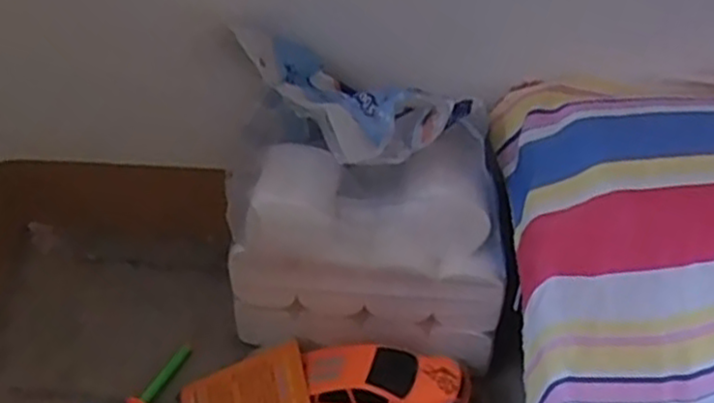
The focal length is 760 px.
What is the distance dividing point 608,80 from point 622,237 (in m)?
0.297

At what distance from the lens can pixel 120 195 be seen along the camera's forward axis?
128.0 centimetres

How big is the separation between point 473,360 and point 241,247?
0.359m

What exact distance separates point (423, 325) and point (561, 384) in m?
0.365

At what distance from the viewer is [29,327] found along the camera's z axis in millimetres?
1135

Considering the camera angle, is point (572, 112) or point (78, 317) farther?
point (78, 317)

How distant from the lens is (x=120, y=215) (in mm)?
1297

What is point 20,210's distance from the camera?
1262mm

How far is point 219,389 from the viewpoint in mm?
1030

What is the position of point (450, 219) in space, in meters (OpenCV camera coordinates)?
(0.114, 0.022, 0.929)

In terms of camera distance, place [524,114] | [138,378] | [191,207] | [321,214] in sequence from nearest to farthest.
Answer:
[321,214] → [524,114] → [138,378] → [191,207]

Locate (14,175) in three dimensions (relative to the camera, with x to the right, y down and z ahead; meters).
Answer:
(-0.563, -0.042, 1.242)

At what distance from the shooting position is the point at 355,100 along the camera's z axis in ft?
2.958

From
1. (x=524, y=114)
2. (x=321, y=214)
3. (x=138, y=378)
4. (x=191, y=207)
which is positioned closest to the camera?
(x=321, y=214)

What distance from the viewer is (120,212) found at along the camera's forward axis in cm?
129.7

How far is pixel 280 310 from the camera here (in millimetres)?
1045

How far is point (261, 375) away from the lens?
3.368 ft

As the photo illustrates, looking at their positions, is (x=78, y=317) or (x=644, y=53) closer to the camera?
(x=644, y=53)

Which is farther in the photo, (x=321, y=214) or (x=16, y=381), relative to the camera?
(x=16, y=381)

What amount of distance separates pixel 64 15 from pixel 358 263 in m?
0.584

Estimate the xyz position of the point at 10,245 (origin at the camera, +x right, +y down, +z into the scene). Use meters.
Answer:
(-0.570, 0.072, 1.245)

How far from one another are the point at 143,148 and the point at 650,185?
2.584 feet

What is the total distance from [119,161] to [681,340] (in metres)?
0.907
